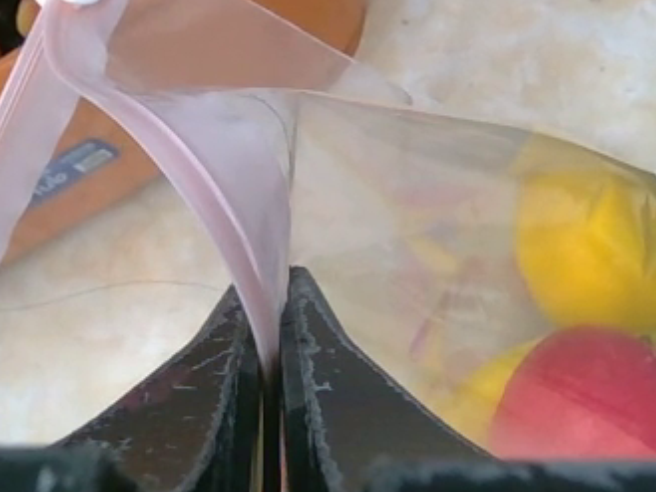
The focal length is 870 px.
> Seen from the camera, which is farther off, the surface at (527, 58) or the surface at (2, 473)?
the surface at (527, 58)
> How far does the camera sit from the surface at (461, 116)?
17.2 inches
> Can you estimate how far the surface at (461, 116) is from the surface at (80, 242)?
9.1 inches
> Is it the surface at (6, 461) or the surface at (26, 417) that's farther from the camera?
the surface at (26, 417)
> Under 10 inches from the camera, the surface at (80, 242)? Answer yes or no.
no
> Where along the depth axis is the surface at (42, 196), counting from the camera?
17.7 inches
> Give me the direct distance from the surface at (2, 473) to the surface at (26, 417).
19.0 inches
